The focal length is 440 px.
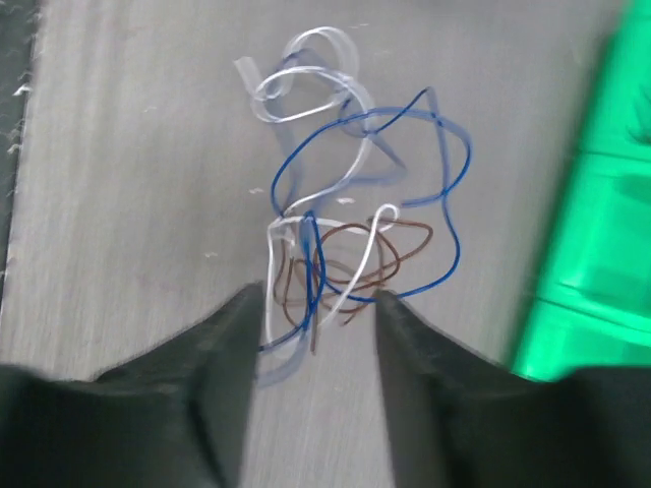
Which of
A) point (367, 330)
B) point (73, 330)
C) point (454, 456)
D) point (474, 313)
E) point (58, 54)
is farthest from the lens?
point (474, 313)

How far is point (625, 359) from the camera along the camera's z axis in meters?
0.44

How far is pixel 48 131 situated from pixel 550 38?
1.171ft

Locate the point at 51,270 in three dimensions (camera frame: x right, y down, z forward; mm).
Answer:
(-156, 15, 249)

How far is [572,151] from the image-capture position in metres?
0.37

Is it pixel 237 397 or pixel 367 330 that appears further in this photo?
pixel 367 330

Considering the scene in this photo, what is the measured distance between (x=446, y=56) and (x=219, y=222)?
0.648ft

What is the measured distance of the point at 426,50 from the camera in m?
0.31

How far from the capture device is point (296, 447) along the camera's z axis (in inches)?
12.80

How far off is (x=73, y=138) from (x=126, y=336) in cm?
11.9

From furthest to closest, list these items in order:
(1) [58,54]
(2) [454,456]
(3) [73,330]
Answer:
(3) [73,330], (1) [58,54], (2) [454,456]

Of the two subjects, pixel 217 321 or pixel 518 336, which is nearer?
pixel 217 321

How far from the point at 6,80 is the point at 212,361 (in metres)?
0.23

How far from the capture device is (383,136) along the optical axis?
307mm

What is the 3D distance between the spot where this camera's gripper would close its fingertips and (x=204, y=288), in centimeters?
15.2

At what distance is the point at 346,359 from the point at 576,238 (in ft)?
0.66

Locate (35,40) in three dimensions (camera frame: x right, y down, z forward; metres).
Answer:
(-0.152, -0.106, 0.228)

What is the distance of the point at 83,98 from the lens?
240 mm

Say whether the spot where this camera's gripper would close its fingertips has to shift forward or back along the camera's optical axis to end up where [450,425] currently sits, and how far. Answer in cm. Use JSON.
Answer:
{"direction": "back", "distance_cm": 8.2}

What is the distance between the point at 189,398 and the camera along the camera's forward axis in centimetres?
7.5

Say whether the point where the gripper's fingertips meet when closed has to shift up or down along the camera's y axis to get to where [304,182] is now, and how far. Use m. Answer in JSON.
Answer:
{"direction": "up", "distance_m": 0.058}

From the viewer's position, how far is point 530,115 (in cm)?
34.7

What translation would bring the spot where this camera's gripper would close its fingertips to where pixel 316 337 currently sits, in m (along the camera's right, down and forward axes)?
(-0.003, 0.049, 0.166)

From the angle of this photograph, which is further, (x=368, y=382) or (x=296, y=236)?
(x=368, y=382)

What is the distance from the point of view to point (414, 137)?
31.5cm

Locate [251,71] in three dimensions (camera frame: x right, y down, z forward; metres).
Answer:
(-0.045, -0.105, 0.268)

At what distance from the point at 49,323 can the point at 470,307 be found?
0.980ft
